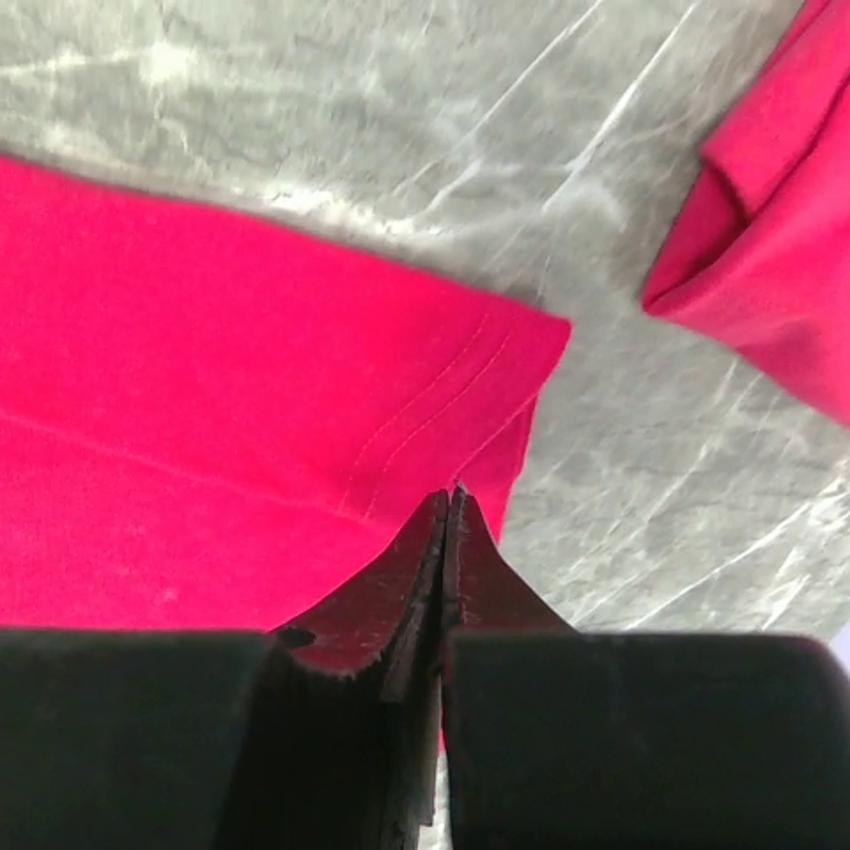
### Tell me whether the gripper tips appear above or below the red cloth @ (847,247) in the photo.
In the photo, the gripper tips are below the red cloth @ (847,247).

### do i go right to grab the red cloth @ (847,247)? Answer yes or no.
yes

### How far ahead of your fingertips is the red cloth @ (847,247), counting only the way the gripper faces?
Close to 0.062 m.

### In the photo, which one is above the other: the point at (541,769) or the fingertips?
In the photo, the fingertips are above the point at (541,769).

